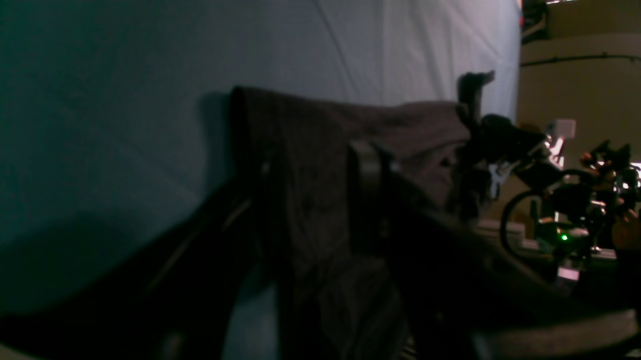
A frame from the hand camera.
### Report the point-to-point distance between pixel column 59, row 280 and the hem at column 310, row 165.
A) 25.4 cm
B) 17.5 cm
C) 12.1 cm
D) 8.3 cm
C

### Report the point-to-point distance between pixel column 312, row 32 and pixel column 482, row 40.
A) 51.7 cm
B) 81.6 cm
A

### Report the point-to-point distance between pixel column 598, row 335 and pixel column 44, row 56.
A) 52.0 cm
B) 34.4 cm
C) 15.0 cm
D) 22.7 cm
C

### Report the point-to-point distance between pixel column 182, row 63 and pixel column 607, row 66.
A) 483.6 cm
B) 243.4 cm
B

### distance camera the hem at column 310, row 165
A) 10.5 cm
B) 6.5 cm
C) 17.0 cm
C

